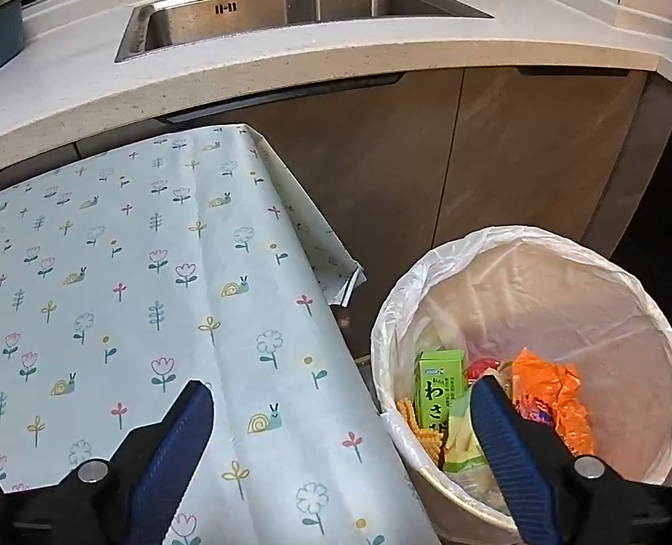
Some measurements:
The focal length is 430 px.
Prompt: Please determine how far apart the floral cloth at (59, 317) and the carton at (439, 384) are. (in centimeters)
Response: 32.9 centimeters

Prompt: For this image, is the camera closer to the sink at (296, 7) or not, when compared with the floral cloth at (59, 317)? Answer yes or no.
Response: No

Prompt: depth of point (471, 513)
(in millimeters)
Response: 205 millimeters

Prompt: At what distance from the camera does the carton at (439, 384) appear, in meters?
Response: 0.384 meters

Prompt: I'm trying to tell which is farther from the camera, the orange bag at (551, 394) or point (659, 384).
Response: The orange bag at (551, 394)

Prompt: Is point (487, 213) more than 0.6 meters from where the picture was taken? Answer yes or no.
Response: Yes

